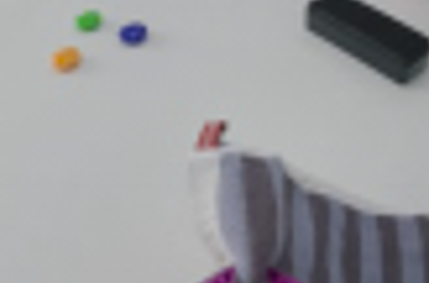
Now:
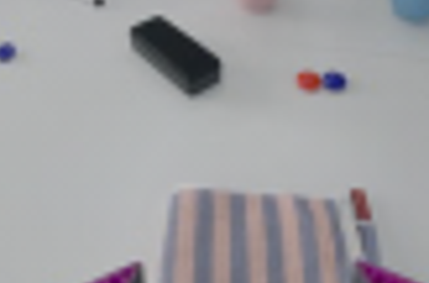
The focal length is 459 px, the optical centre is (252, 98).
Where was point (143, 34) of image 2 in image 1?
[326, 9]
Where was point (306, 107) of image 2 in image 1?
out of view
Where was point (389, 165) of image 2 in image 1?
out of view
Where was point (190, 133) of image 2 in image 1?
[415, 129]
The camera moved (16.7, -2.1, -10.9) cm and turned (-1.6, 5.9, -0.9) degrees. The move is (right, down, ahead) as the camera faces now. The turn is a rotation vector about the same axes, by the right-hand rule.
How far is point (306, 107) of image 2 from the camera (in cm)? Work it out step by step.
In image 1: out of view, so can't triangulate
Depth by eye ≈ 54.4 cm
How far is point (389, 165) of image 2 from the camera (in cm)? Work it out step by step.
In image 1: out of view, so can't triangulate
Depth by eye ≈ 48.7 cm
